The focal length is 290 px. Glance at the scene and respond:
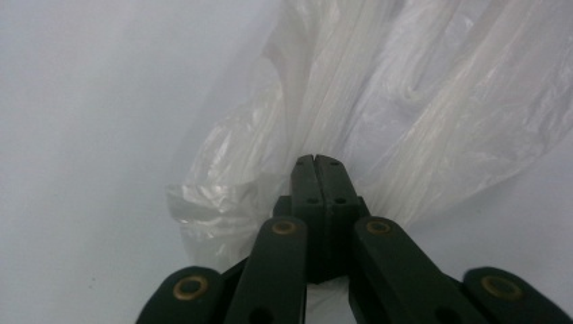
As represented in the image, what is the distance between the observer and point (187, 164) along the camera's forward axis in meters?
0.146

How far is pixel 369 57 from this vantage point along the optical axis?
141 mm

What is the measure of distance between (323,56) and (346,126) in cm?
3.6

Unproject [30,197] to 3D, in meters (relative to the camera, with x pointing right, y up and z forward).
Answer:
(-0.128, -0.018, 0.145)

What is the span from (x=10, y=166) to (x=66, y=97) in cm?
4.5

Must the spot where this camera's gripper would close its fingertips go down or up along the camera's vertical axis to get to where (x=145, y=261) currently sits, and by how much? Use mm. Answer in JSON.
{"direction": "down", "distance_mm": 41}

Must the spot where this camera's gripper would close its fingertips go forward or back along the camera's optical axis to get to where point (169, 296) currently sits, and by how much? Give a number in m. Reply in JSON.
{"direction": "back", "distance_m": 0.058}

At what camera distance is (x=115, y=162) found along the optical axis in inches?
5.69

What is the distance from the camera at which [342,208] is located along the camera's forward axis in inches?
3.21

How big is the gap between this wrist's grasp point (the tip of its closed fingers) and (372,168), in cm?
4.5

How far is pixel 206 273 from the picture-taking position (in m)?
0.061

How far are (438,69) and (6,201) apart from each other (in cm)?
22.3

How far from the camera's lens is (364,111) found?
0.471ft

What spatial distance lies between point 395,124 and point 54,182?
17.1cm

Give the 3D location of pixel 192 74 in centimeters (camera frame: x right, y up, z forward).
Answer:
(-4.7, 4.4, 14.6)

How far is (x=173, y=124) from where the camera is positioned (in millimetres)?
147

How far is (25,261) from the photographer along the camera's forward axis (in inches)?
5.59

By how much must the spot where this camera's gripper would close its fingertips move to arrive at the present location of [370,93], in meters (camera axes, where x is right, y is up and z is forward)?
(0.031, 0.041, 0.029)

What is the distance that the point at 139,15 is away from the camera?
0.142 metres

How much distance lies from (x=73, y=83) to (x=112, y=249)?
85mm

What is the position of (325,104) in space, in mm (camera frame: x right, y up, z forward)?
(19, 28, 142)

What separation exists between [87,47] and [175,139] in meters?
0.062
